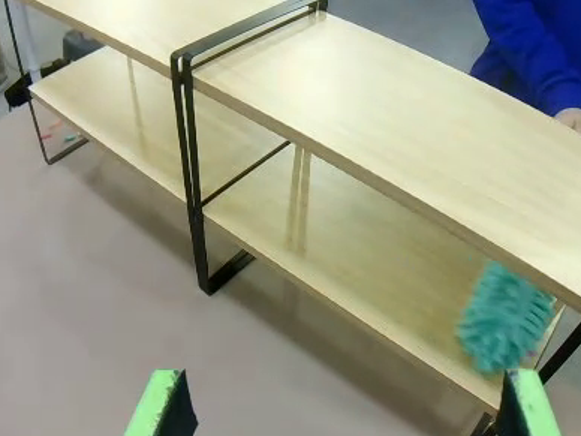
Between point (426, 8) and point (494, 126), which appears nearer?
point (494, 126)

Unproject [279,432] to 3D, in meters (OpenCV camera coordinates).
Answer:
(-0.016, 0.250, 0.600)

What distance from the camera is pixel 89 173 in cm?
88.7

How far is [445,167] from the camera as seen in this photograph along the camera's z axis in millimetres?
417

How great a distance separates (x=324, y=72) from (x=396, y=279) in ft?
0.737

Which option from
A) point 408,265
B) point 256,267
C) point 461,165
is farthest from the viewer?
point 256,267

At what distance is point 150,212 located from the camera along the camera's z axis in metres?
0.831

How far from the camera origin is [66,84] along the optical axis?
0.793m

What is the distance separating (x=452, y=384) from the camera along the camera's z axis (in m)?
0.480

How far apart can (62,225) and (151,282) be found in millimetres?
195

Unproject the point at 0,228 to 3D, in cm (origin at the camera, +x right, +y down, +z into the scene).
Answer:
(-47.1, 1.2, 79.5)

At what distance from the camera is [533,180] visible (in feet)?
1.363

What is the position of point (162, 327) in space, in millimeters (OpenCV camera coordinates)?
(-170, 142, 691)

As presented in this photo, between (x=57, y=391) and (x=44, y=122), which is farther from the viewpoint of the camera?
(x=44, y=122)

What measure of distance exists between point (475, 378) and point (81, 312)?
0.514 meters

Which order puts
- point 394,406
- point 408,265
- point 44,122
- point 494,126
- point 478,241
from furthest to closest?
point 44,122
point 394,406
point 408,265
point 494,126
point 478,241

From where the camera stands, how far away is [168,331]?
0.687 m

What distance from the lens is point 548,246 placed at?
36.5cm

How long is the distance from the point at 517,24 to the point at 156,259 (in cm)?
60.7

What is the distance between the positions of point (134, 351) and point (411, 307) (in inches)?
14.13

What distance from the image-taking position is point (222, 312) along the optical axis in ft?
2.339

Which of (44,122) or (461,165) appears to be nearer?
(461,165)

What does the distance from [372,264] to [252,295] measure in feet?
0.722
